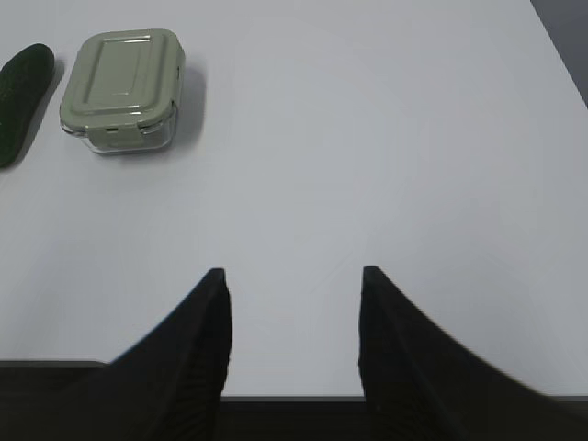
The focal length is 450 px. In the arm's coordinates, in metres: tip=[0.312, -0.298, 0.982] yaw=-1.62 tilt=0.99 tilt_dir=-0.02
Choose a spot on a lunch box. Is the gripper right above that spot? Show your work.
Lunch box: at (122, 87)
Where the gripper would land: (301, 410)
Offset right in the image ≈ -0.157 m
Offset up in the image ≈ 0.272 m
Image right, in the arm's axes = (cos(yaw), sin(yaw)) = (cos(-1.62), sin(-1.62)) = (-0.049, -0.999)
Image up, in the arm's axes = (-sin(yaw), cos(yaw)) = (0.999, -0.049)
Move = offset right * image right + offset up * image up = -0.157 * (-0.049, -0.999) + 0.272 * (0.999, -0.049) = (0.279, 0.144) m
Target = tip + move = (0.312, -0.298) + (0.279, 0.144) = (0.591, -0.154) m
Length of the move = sqrt(0.279^2 + 0.144^2) = 0.314 m
Lined up (within 0.02 m)? 0.314 >= 0.02, so no
